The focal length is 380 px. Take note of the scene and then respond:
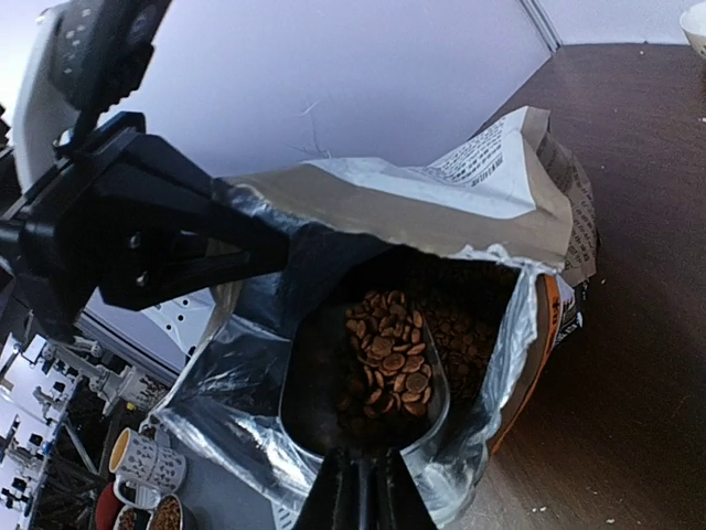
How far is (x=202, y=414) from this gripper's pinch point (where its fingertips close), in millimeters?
105

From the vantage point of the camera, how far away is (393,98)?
58.9 centimetres

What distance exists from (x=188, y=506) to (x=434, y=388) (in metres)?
0.567

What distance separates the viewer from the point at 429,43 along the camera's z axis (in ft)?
1.853

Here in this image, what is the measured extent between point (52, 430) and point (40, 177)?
12.240ft

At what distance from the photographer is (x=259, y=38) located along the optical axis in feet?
1.614

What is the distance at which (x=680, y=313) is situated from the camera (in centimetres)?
20.9

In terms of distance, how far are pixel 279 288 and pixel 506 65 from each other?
672mm

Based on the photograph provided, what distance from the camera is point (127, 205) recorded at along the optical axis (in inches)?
4.43

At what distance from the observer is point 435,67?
0.584 m

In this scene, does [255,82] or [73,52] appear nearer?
[73,52]

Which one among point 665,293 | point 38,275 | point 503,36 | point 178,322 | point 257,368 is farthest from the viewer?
point 503,36

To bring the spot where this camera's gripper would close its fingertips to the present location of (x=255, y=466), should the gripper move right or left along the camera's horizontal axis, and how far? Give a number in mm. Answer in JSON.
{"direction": "left", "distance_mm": 49}

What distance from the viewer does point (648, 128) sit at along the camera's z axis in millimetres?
323

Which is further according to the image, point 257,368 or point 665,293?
point 665,293

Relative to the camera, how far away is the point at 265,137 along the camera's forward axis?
21.92 inches

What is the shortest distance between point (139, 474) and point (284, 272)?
55.4 centimetres

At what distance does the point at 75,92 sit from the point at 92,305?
632mm

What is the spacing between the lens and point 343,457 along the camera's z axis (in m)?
0.084

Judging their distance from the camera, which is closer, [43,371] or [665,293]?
[665,293]

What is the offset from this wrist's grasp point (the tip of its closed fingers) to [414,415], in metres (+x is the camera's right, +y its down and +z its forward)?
(0.019, 0.002, 0.037)

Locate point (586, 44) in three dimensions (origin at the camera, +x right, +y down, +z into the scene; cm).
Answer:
(41.3, -39.4, 51.2)

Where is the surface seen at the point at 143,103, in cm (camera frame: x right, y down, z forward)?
(-33.2, -24.6, 47.7)

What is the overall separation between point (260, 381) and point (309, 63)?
50.9 cm

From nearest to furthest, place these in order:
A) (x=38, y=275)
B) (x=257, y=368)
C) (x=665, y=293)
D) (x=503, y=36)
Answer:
(x=38, y=275) < (x=257, y=368) < (x=665, y=293) < (x=503, y=36)

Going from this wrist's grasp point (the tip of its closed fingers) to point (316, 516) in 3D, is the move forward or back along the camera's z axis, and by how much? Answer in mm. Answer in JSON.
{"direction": "back", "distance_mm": 31}

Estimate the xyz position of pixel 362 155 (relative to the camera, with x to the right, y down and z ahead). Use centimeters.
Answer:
(0.6, -18.0, 61.2)
